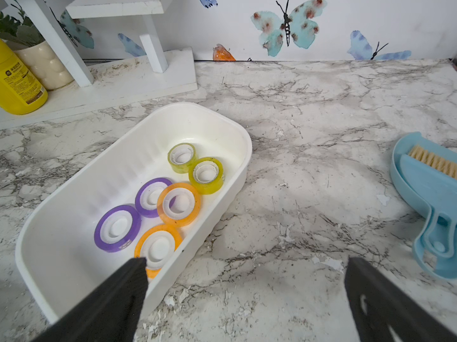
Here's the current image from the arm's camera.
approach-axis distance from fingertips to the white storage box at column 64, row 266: 8.3cm
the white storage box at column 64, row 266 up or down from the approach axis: down
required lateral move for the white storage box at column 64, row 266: left
